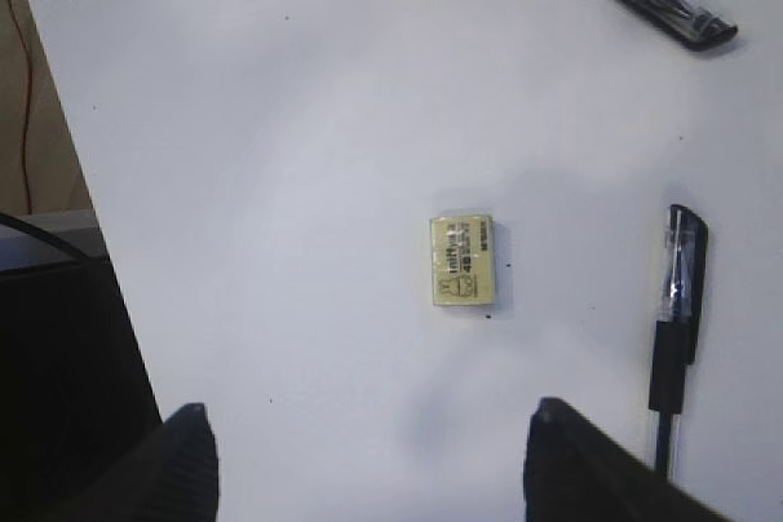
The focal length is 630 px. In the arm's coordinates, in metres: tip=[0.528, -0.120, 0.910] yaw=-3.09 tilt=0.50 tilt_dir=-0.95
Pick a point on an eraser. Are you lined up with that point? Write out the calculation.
Eraser: at (463, 261)
Spot straight below the gripper: (451, 350)
Offset right in the image ≈ 0.006 m
Offset up in the image ≈ 0.033 m
Image right, in the arm's axes = (cos(yaw), sin(yaw)) = (cos(-3.09), sin(-3.09)) = (-0.999, -0.052)
Image up, in the arm's axes = (-sin(yaw), cos(yaw)) = (0.052, -0.999)
Move = offset right * image right + offset up * image up = 0.006 * (-0.999, -0.052) + 0.033 * (0.052, -0.999) = (-0.004, -0.033) m
Target = tip + move = (0.528, -0.120) + (-0.004, -0.033) = (0.524, -0.153) m
Distance to move = sqrt((-0.004)^2 + (-0.033)^2) = 0.033 m
Lined up (within 0.02 m)? 0.033 >= 0.02, so no
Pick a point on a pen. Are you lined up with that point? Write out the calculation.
Pen: at (675, 310)
Spot straight below the gripper: (451, 350)
Offset right in the image ≈ 0.075 m
Offset up in the image ≈ 0.016 m
Image right, in the arm's axes = (cos(yaw), sin(yaw)) = (cos(-3.09), sin(-3.09)) = (-0.999, -0.052)
Image up, in the arm's axes = (-sin(yaw), cos(yaw)) = (0.052, -0.999)
Move = offset right * image right + offset up * image up = 0.075 * (-0.999, -0.052) + 0.016 * (0.052, -0.999) = (-0.074, -0.020) m
Target = tip + move = (0.528, -0.120) + (-0.074, -0.020) = (0.454, -0.140) m
Distance to move = sqrt((-0.074)^2 + (-0.020)^2) = 0.077 m
Lined up (within 0.02 m)? 0.077 >= 0.02, so no
